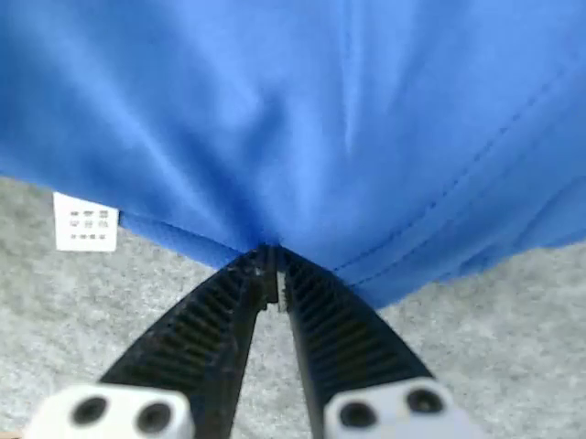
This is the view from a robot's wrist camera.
From the lens, the white label near <87, 222> is about 13.0 centimeters away.
Of point <526, 288> and point <170, 341>, the more remote from the camera is point <526, 288>.
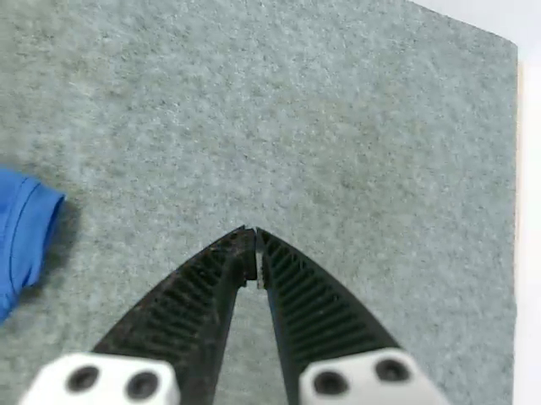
From the lens, the blue shirt near <21, 229> is about 22.7 centimeters away.
Of point <270, 210> and point <36, 355>, the more remote from the camera is point <270, 210>.
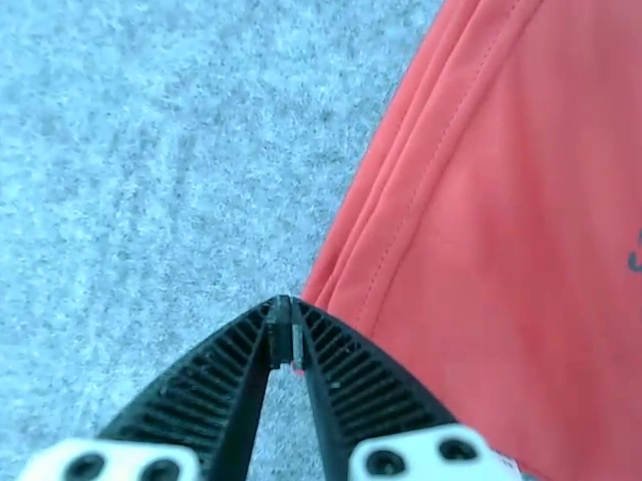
From the lens, the red shirt near <502, 252> is about 14.6 centimeters away.
Of point <292, 15> and point <224, 398>, the more remote from the camera is point <292, 15>.
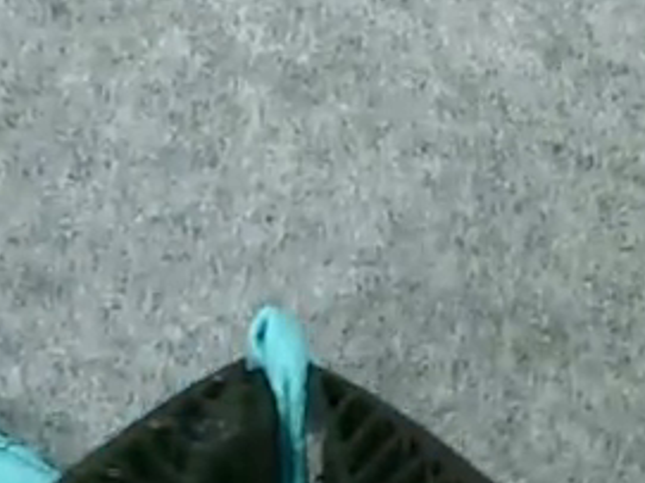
From the lens, point <420, 160> is about 19.7 centimeters away.
Of point <515, 15> and point <410, 465>, the more remote from the camera is point <515, 15>.
